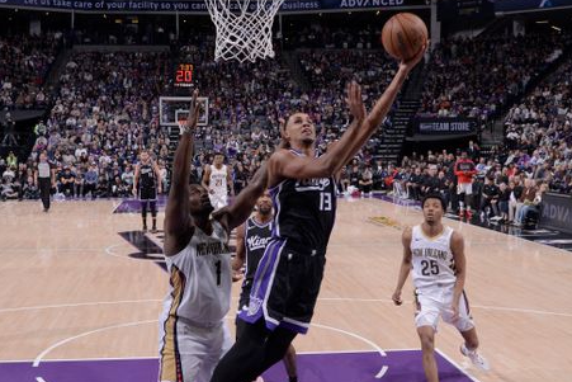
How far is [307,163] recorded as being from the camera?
387 centimetres

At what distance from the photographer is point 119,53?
3869cm

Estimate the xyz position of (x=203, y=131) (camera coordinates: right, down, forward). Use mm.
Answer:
(-3451, -2484, 32744)

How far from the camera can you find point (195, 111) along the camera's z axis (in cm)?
390

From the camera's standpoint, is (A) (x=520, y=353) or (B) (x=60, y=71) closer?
(A) (x=520, y=353)

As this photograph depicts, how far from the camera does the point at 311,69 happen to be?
127ft

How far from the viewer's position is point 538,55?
35.6 m

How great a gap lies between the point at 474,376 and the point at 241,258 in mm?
2336

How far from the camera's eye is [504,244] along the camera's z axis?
16326mm

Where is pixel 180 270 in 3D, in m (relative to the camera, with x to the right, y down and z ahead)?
(-0.57, 0.43, 4.20)

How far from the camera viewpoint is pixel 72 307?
984 cm

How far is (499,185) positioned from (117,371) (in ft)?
51.9

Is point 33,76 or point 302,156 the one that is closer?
point 302,156

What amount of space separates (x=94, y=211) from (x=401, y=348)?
16.3 metres

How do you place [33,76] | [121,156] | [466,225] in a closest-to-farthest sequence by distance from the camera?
[466,225], [121,156], [33,76]

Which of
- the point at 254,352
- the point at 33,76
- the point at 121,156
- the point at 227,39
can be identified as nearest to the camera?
the point at 254,352

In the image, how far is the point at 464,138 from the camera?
3341 cm

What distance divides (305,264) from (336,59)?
3592 cm

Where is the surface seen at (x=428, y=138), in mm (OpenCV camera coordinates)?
(5830, -2130, 32875)

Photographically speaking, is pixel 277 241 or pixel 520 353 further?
pixel 520 353

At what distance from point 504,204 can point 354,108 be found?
18328mm

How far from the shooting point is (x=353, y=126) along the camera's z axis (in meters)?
3.82

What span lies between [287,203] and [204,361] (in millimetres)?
975
